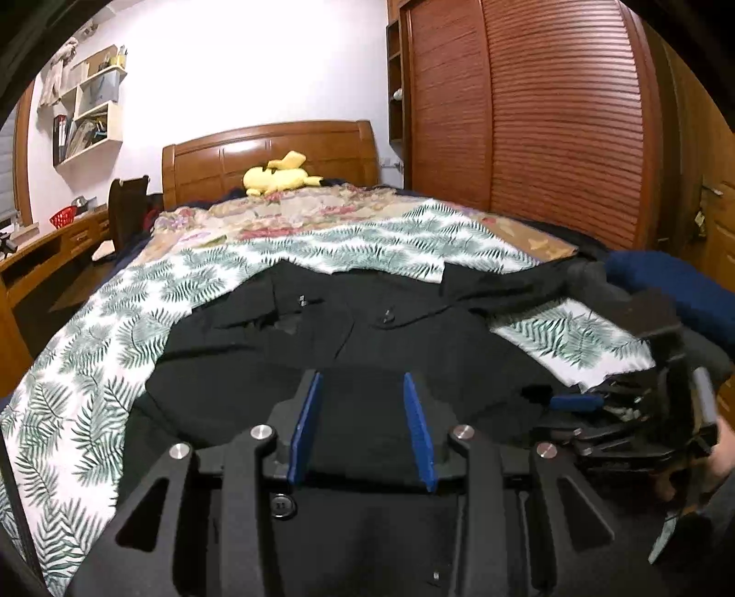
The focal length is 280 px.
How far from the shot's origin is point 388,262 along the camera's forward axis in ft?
2.025

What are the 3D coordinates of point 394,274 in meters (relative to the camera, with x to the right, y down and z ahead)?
(0.051, -0.054, 0.494)

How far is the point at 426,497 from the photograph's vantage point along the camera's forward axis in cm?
16.5

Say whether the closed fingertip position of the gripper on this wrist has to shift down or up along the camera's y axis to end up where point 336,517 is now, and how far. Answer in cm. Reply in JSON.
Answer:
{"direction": "down", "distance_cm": 11.4}

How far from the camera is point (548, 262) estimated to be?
1.679 ft

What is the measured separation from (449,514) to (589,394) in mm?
171

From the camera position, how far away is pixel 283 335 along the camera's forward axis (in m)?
0.370

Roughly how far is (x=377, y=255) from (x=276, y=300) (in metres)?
0.290

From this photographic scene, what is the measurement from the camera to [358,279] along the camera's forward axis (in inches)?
18.96

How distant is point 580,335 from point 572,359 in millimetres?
69

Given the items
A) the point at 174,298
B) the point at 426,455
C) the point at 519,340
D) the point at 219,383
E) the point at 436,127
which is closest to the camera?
the point at 426,455

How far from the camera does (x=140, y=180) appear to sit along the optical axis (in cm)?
100.3

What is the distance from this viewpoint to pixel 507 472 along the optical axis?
0.063 meters

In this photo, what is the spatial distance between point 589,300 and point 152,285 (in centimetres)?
94.6

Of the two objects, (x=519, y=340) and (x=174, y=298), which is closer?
(x=519, y=340)

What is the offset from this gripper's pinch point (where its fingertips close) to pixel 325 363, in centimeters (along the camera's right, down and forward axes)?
(-4.7, 3.1, 19.0)

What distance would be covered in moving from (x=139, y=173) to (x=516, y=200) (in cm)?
223.2

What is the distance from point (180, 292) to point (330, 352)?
399 millimetres

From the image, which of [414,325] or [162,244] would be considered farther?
[162,244]

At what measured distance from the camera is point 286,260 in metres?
0.561

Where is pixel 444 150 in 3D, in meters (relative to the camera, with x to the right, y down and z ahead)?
(0.410, -0.805, 1.272)

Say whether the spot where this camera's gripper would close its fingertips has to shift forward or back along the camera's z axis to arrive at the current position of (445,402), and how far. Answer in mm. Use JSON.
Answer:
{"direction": "forward", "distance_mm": 120}

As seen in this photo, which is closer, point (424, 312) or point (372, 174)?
point (424, 312)

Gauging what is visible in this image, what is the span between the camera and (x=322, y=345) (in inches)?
13.91

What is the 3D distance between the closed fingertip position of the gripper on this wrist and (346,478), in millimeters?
103

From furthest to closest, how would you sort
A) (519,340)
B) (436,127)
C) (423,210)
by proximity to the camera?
(436,127) → (423,210) → (519,340)

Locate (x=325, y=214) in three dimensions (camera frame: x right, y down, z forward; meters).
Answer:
(-0.172, -0.389, 1.159)
